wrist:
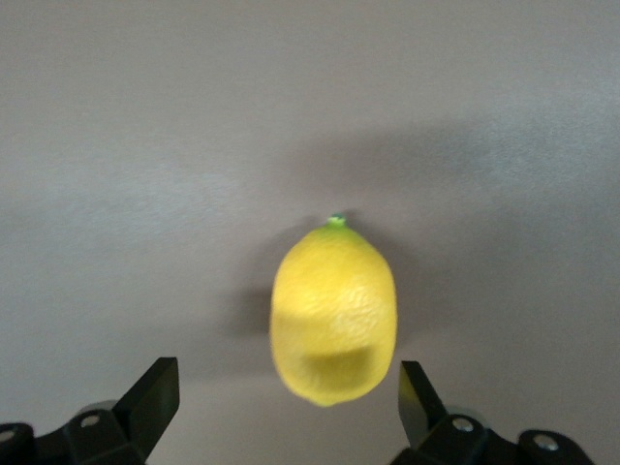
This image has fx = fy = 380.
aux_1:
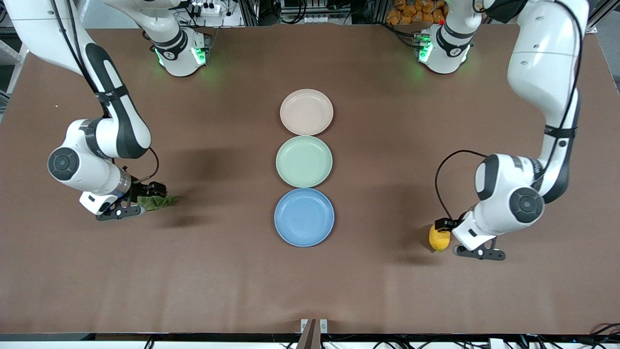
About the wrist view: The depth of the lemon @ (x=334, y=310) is 0.168 meters.
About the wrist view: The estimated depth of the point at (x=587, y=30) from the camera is 0.203 meters.
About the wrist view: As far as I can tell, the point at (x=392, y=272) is 0.222 meters from the camera.
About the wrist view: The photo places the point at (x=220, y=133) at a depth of 0.210 meters.
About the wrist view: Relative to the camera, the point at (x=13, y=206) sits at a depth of 0.215 meters.
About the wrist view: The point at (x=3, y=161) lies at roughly 0.211 meters from the camera.
